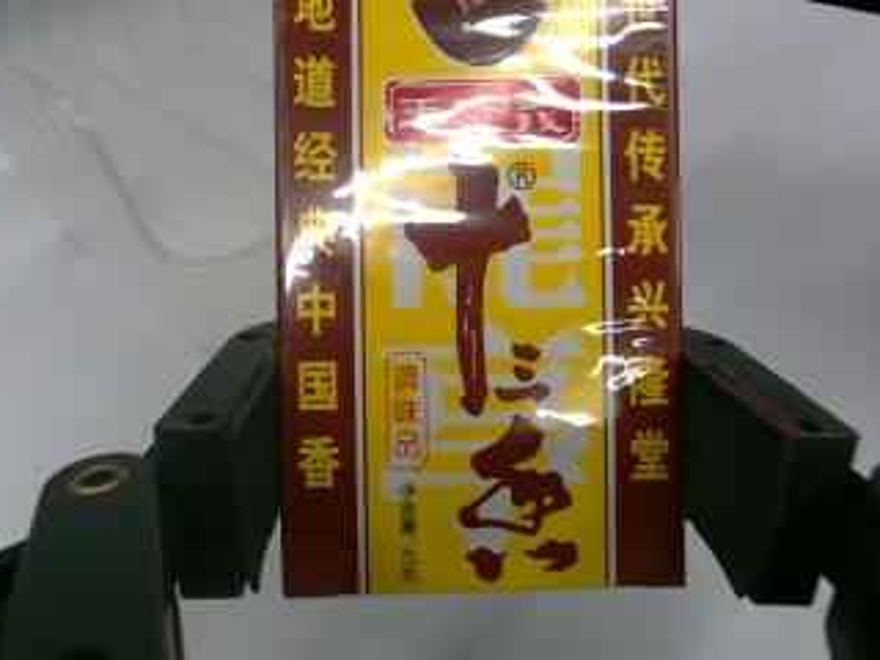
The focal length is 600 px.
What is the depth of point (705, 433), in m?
0.076
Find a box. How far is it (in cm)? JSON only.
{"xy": [482, 290], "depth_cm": 7.9}
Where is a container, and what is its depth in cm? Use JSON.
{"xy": [116, 89], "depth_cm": 19.3}
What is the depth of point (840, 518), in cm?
6.2
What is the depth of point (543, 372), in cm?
8.0
